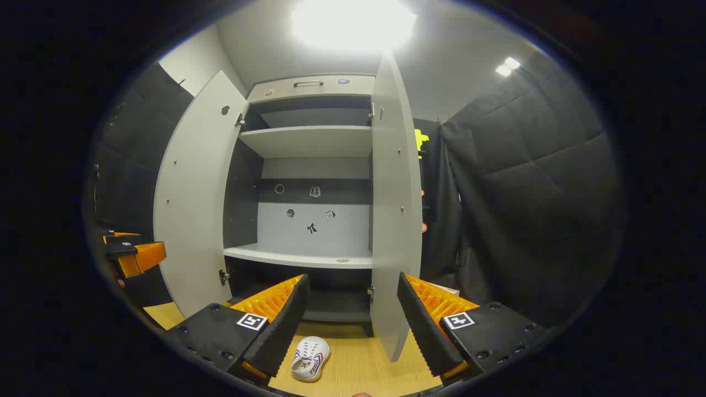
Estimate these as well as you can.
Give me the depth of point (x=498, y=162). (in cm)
61.7 cm
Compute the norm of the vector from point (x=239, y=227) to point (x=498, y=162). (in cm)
116.4 cm
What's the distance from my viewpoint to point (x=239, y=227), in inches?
20.9 in
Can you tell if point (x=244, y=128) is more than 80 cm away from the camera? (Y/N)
N
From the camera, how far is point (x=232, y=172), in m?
0.471 m
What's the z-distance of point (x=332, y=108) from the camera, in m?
0.577 m
